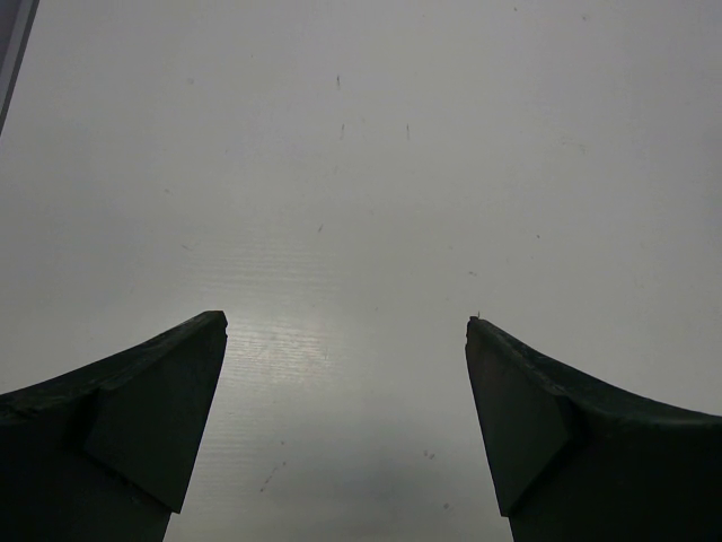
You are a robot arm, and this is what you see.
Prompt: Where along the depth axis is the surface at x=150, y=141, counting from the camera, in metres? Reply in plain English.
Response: Looking through the camera, the surface at x=150, y=141 is about 0.403 m away.

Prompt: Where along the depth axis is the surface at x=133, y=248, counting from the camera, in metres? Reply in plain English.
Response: Looking through the camera, the surface at x=133, y=248 is about 0.376 m away.

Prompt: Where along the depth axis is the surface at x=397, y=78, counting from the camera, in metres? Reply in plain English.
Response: Looking through the camera, the surface at x=397, y=78 is about 0.447 m away.

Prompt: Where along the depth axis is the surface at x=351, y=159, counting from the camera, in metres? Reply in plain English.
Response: Looking through the camera, the surface at x=351, y=159 is about 0.419 m away.

